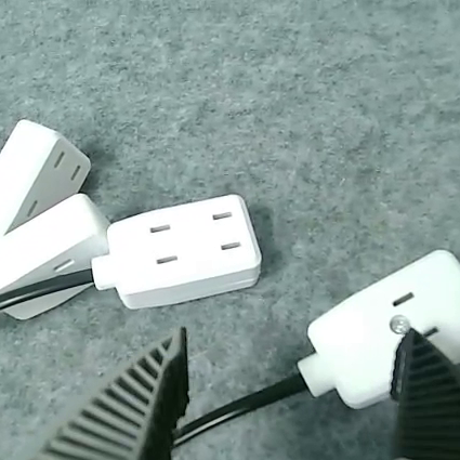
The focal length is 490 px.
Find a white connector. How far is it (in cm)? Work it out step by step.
Position in the image: (38, 170)
Opposite edges: (1, 236), (60, 135)
Size in the image = √((60 − 1)² + (236 − 135)²) = 117 px
Physical size ≈ 4.5 cm
Depth = focal length × physical size / size in the image = 490 × 4.5 / 117 = 18.8 cm
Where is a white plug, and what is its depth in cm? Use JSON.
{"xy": [432, 297], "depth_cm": 14.5}
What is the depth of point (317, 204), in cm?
19.1
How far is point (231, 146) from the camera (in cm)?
21.1
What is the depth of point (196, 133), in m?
0.219
